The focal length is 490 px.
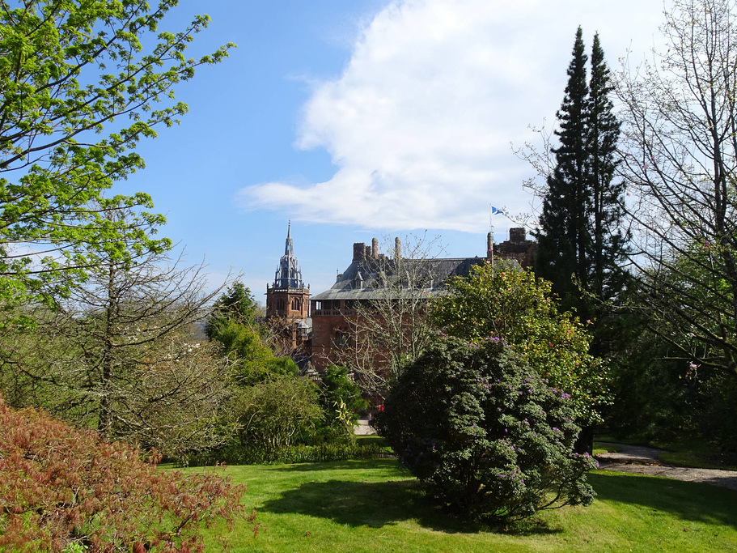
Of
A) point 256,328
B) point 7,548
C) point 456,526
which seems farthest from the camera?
point 256,328

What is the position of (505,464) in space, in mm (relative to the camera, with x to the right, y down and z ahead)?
(2066, 2838, 7455)

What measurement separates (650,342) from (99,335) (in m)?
16.7

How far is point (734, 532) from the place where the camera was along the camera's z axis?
9.12 meters

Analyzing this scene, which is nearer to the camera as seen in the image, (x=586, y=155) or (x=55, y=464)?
(x=55, y=464)

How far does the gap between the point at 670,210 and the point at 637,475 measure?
788 cm

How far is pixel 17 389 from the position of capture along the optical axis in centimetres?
929

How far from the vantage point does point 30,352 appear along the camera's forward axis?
31.4 ft

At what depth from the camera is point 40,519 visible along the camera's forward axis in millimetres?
4037

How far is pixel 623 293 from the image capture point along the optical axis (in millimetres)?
19039

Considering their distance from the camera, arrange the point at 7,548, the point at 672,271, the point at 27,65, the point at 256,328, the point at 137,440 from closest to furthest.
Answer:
the point at 7,548
the point at 27,65
the point at 137,440
the point at 672,271
the point at 256,328

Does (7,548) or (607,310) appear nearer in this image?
(7,548)

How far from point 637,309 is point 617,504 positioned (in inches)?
332

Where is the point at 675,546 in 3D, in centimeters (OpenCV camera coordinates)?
(500, 440, 804)

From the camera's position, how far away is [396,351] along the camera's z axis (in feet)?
54.8

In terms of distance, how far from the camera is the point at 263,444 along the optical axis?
15.1 metres

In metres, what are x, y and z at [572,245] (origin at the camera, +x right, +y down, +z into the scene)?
(8.41, -1.27, 20.35)

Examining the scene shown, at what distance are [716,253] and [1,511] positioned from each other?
51.9 feet

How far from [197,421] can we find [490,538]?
7396 mm

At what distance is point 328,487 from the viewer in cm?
981

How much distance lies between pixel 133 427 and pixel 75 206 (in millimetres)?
4405

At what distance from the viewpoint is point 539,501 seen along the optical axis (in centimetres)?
794

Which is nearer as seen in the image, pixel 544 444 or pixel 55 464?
pixel 55 464
